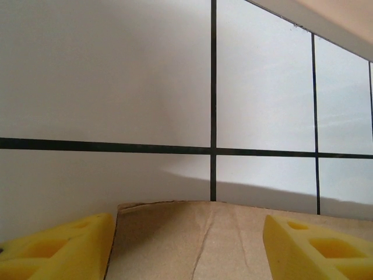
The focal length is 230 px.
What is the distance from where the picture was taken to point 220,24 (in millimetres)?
135

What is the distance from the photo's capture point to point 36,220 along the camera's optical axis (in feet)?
0.275

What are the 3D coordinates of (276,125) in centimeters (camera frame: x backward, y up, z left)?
(-15.5, 1.1, -6.2)

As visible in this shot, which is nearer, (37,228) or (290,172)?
(37,228)

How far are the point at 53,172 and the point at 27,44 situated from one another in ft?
0.161

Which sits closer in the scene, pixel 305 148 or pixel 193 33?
pixel 193 33

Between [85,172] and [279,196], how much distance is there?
12.1cm

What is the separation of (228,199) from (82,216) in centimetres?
7.6

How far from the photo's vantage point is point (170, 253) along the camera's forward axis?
11.0 centimetres

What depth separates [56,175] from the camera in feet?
0.289

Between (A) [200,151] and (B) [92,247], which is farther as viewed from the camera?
(A) [200,151]

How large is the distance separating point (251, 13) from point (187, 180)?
0.115 meters

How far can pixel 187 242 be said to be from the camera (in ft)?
0.376

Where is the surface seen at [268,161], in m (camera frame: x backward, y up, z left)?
(-0.149, -0.013, -0.054)

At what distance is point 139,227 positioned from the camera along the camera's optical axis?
0.103 meters

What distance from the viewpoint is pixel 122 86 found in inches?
4.06

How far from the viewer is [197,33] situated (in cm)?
12.6

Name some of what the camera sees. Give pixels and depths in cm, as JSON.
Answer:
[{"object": "box", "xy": [192, 239], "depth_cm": 11.6}]
